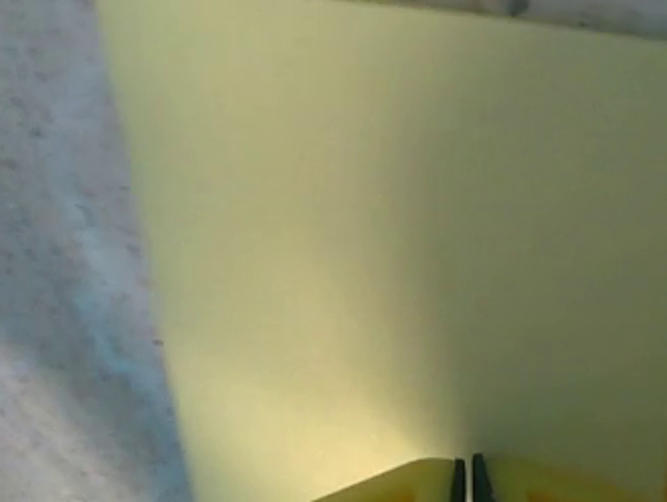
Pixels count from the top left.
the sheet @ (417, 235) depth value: 87 millimeters
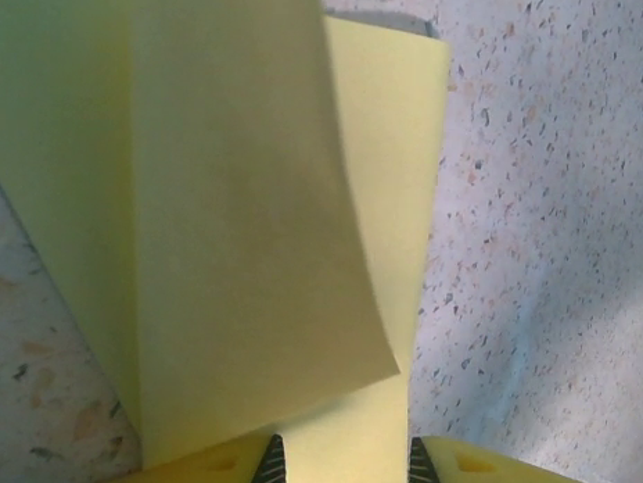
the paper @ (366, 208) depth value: 95 millimeters
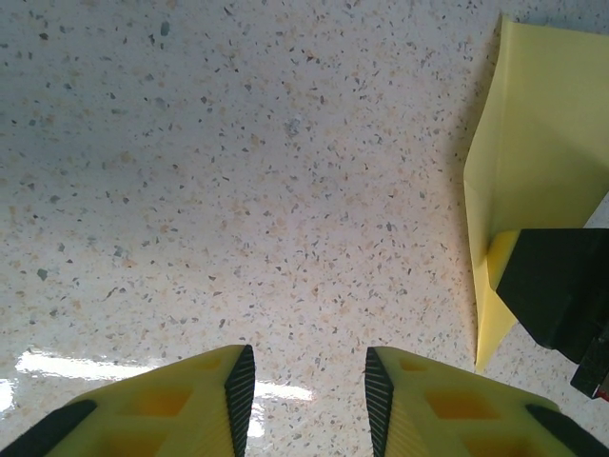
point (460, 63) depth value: 200 millimeters
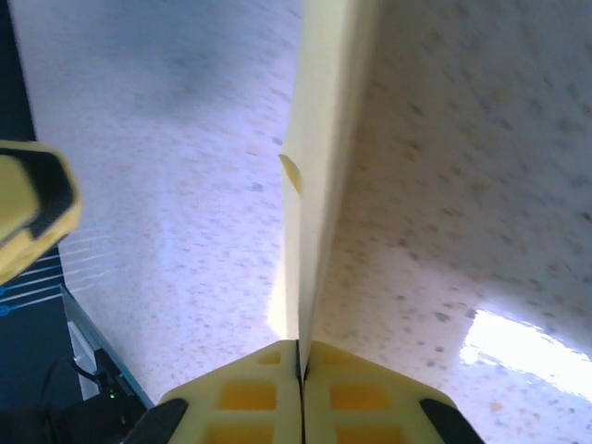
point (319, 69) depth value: 130 millimeters
